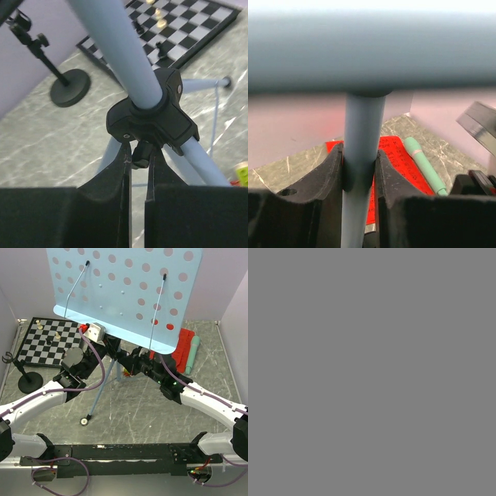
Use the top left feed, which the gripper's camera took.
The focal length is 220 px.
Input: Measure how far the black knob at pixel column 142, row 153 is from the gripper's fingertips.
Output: Something like 0.5 in.
